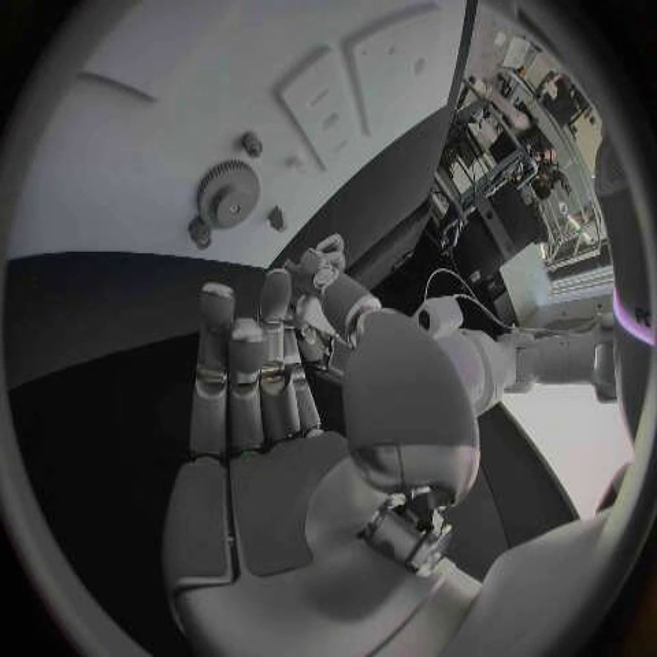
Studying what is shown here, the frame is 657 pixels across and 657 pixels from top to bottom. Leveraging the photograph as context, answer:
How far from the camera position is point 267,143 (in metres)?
0.129

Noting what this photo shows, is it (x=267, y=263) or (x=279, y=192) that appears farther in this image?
(x=267, y=263)

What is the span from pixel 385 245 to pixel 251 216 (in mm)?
901

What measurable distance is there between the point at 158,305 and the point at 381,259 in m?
1.051

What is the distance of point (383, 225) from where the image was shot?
1.803 feet

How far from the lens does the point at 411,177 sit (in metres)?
0.350

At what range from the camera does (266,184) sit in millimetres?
170

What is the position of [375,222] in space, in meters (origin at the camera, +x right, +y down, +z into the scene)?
(0.152, -0.244, 0.487)

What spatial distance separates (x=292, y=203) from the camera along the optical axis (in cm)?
22.3

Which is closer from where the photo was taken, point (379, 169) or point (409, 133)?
point (409, 133)

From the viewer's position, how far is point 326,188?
238 millimetres

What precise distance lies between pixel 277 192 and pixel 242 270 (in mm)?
134

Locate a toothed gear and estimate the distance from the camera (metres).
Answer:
(225,192), 0.130 metres

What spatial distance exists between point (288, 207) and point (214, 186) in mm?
118

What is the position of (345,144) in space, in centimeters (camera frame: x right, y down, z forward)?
(2.7, -17.4, 17.7)

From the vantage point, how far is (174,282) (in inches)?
7.43

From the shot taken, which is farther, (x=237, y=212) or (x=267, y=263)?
(x=267, y=263)

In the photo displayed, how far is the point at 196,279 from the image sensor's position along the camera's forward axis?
220 millimetres
